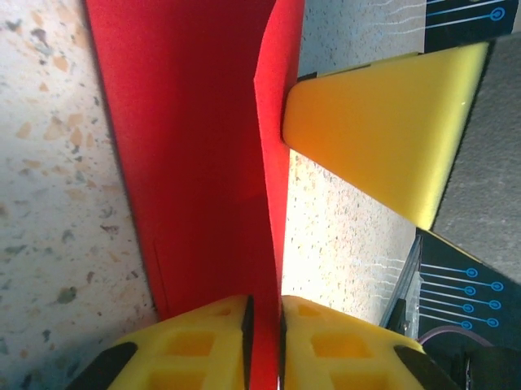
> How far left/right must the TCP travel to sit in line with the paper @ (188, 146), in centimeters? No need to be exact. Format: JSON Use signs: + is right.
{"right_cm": -2}
